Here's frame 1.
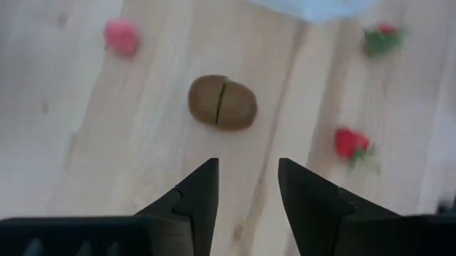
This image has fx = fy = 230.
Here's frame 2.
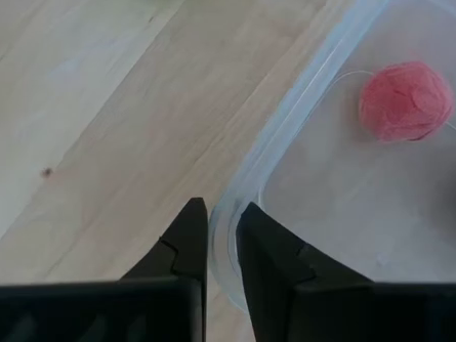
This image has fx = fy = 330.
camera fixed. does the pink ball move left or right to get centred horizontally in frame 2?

left

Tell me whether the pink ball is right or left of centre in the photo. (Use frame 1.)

left

